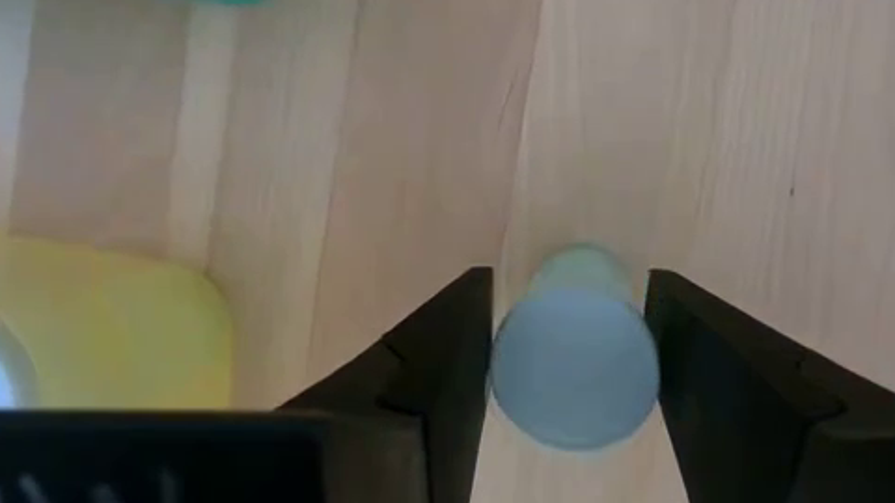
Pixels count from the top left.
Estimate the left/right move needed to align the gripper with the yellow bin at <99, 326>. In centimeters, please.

Left 9.0 centimeters

